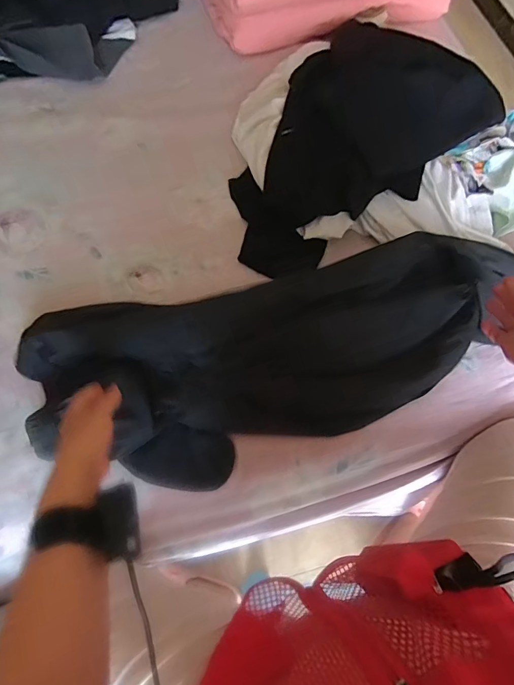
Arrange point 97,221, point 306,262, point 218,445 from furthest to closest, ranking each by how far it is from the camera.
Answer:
1. point 97,221
2. point 306,262
3. point 218,445

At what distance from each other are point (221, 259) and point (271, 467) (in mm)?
379

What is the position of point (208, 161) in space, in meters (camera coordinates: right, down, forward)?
(-0.095, -0.357, 0.845)

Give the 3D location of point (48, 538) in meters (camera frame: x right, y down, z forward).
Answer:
(-0.182, 0.173, 0.346)

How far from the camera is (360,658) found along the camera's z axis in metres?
0.30

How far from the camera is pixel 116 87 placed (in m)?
0.95

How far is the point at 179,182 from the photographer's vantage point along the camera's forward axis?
83.7 cm

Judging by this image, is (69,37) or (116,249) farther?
(69,37)

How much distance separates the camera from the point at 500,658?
0.25 metres

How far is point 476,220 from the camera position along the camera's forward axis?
73.7cm

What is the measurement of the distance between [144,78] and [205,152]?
10.47 inches

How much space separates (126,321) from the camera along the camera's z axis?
2.184 feet

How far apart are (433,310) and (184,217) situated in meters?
0.49

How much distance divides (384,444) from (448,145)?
555 millimetres

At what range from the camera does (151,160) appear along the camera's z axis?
86.5 centimetres

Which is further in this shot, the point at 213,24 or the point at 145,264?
the point at 213,24

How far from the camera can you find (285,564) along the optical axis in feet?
3.18

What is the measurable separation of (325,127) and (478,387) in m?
0.50

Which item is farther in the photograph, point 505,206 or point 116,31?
point 116,31

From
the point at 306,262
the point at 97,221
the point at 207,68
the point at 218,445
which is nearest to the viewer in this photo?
the point at 218,445

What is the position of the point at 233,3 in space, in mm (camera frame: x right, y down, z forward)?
(-46, -694, 898)

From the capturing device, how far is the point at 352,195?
2.251 ft

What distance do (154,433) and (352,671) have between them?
15.82 inches
